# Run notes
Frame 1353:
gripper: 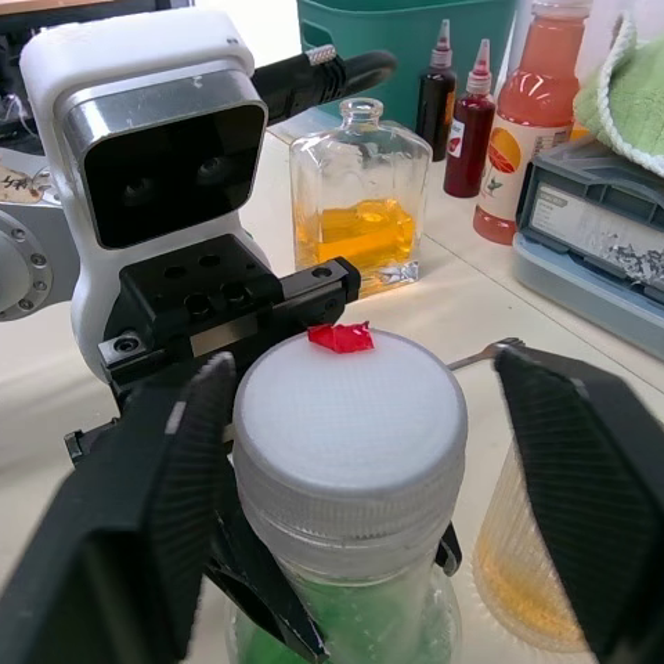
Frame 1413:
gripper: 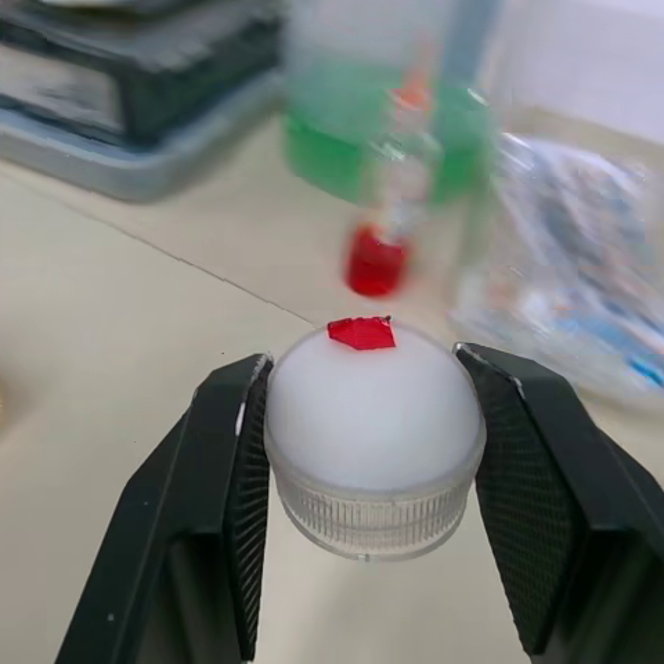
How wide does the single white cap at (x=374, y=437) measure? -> 34 mm or so.
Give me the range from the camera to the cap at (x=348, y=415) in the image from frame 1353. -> Approximately 93 mm.
